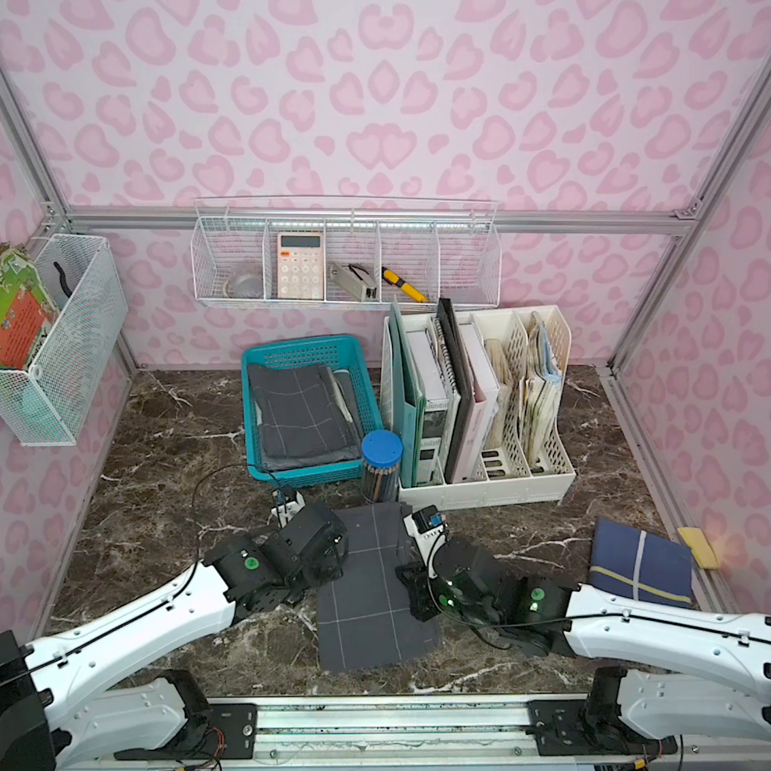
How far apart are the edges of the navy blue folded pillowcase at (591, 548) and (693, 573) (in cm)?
16.9
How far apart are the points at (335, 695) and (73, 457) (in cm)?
69.2
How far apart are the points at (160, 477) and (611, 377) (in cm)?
106.7
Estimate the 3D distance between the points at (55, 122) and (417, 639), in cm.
104.2
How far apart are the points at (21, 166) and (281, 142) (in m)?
0.442
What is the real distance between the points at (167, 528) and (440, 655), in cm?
54.1
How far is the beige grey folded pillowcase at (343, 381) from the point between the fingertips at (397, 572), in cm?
48.5
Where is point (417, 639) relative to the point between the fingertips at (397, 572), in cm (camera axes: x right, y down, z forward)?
3.4, 11.6, 2.3
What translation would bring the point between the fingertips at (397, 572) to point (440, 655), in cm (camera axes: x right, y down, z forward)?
7.2, 14.0, 1.8
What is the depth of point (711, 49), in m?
0.780
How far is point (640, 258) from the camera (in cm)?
106.1
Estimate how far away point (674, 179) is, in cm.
93.1
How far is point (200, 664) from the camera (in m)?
0.814
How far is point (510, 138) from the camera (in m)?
0.884
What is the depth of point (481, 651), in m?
0.822
